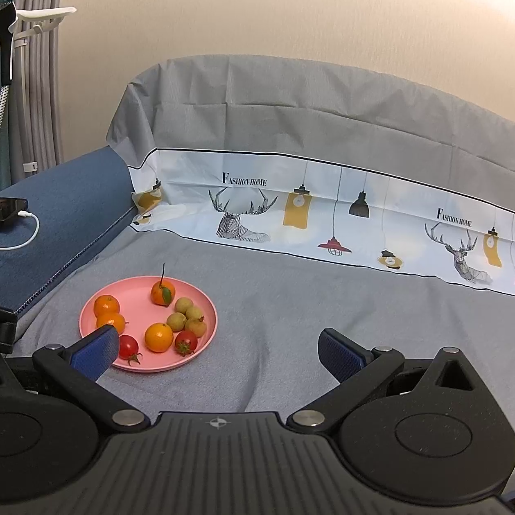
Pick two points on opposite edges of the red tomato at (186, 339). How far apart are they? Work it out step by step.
Actual span ≈ 3.3 cm
Endpoints: (180, 354), (191, 331)
Span in pixels = √((191 − 180)² + (354 − 331)²) = 25 px
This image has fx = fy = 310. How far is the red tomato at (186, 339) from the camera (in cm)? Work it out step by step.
Depth = focal length × actual span / span in pixels = 310 × 3.3 / 25 = 40.9 cm
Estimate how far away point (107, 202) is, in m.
0.621
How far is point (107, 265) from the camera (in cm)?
54.8
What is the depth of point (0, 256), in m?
0.343
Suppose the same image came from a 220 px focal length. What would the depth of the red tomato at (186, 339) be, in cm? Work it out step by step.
Depth = focal length × actual span / span in pixels = 220 × 3.3 / 25 = 29.0 cm
